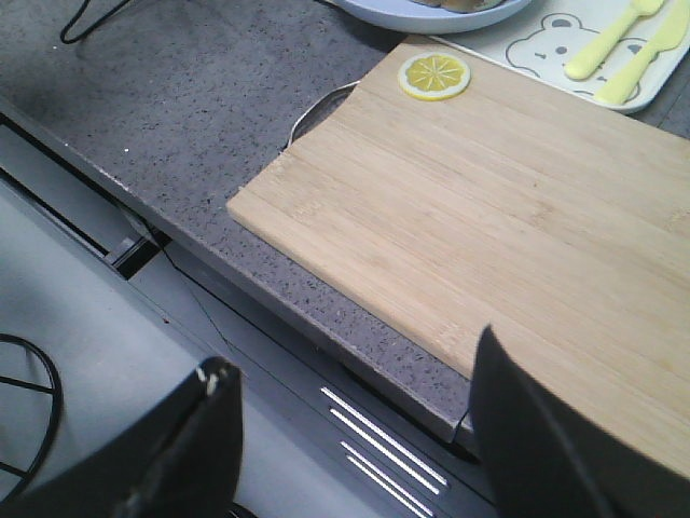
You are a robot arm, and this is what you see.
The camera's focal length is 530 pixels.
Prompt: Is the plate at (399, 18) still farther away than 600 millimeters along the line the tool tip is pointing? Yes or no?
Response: No.

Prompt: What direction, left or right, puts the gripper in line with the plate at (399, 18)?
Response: Right.

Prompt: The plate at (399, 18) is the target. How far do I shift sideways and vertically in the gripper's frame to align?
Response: 43 millimeters to the right, then 92 millimeters up.

